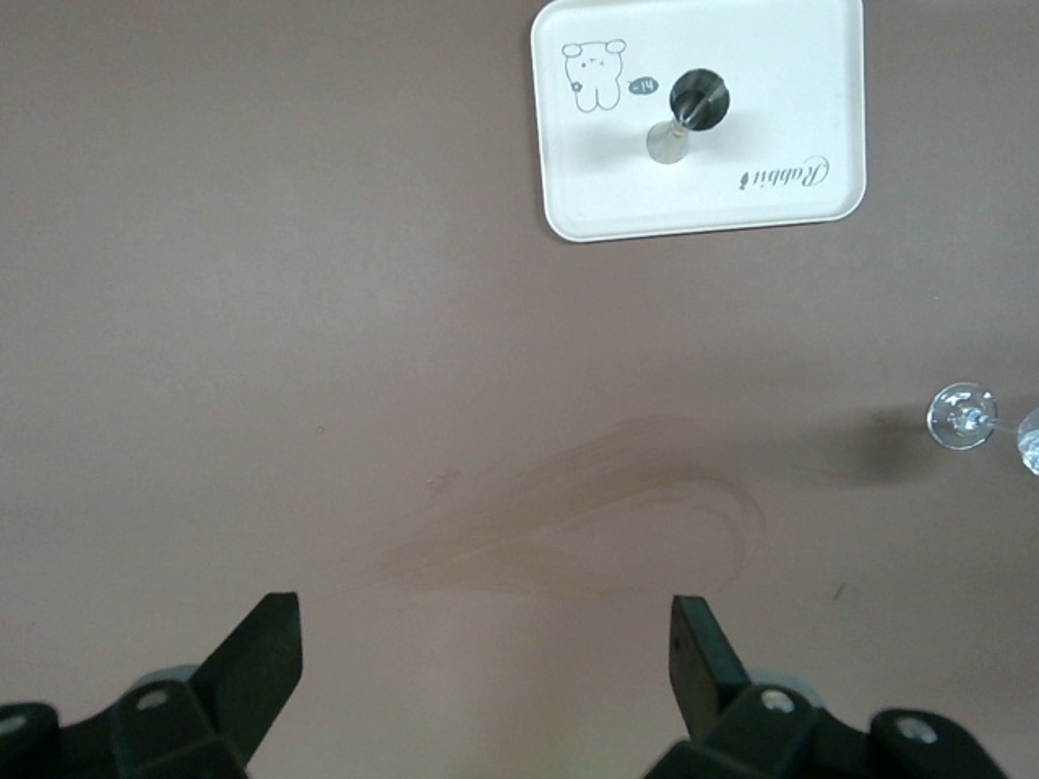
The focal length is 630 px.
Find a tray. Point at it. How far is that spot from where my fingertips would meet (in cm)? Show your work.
Where the fingertips would meet: pixel (485, 634), depth: about 16.4 cm
Tray: pixel (780, 65), depth: about 59.1 cm
Ahead = object depth - fingertip depth = 59.1 - 16.4 = 42.7 cm
Right of the fingertips: about 25.2 cm
Down from the fingertips: about -37.6 cm
Total distance = sqrt(ahead^2 + right^2 + down^2) = sqrt(42.7^2 + 25.2^2 + (-37.6)^2) = 62.2 cm
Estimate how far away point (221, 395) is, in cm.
63.2
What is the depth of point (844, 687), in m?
0.677
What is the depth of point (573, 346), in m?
0.627
